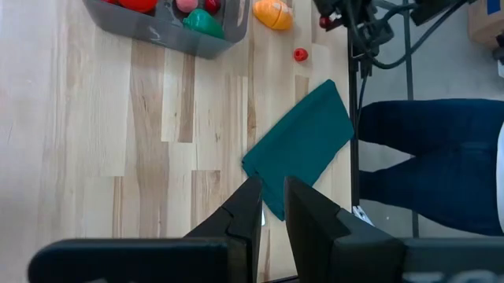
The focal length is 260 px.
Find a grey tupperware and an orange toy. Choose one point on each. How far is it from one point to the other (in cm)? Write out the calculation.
Grey tupperware: at (156, 27), depth: about 31.3 cm
Orange toy: at (277, 20), depth: about 42.7 cm
Offset in the image plane: about 17.3 cm
Depth offset = 42.7 - 31.3 = 11.4 cm
Straight-line distance = sqrt(offset in the image plane^2 + depth offset^2) = sqrt(17.3^2 + 11.4^2) = 20.7 cm
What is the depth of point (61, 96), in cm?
30.9
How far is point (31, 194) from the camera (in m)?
0.290
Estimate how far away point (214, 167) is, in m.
0.386
